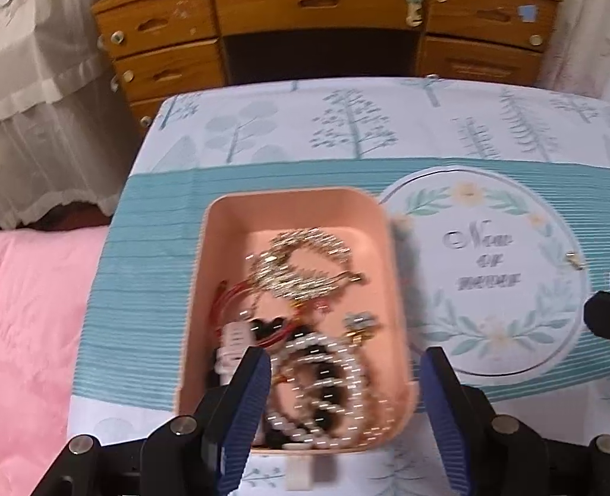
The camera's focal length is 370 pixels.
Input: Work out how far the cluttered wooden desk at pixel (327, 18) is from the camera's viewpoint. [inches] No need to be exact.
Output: 29
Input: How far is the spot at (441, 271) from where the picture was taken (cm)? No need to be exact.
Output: 26
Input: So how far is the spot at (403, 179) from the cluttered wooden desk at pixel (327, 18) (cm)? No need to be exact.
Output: 63
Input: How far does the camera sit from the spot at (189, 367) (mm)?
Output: 198
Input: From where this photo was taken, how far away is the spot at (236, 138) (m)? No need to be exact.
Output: 0.37
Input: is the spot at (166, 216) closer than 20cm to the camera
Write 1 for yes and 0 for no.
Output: 0
